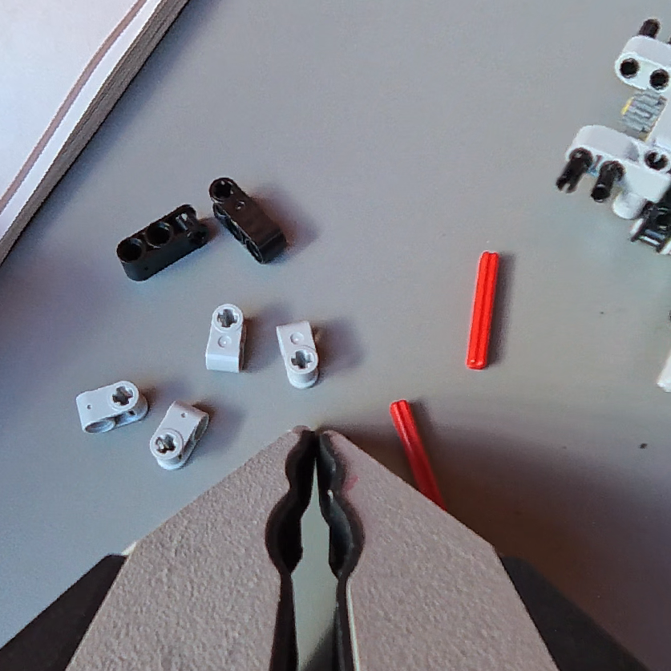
Input: Need the camera-distance difference: the point at (38, 86) minus the point at (636, 490). In m, please.
Output: Roughly 0.042 metres.
Input: Need the camera-distance difference: the point at (376, 293) minus the loose red plastic axle rod near (411, 448). In m, please.
Output: Roughly 0.024 metres.
Input: Need the camera-distance difference: the point at (470, 106) minus the point at (475, 503). In m, please.
Output: Roughly 0.053 metres.
Input: Need the camera-distance difference: the point at (34, 358) minus the point at (422, 662). In m, please.
Output: Roughly 0.091 metres.
Input: Please compute the straight-line distance between the point at (422, 662) and the loose red plastic axle rod near (411, 448). In m, please.
Output: Best guess: 0.079 metres.
Input: what is distance between the point at (376, 293) and the point at (475, 503)
In m, please.
Output: Approximately 0.059 metres.
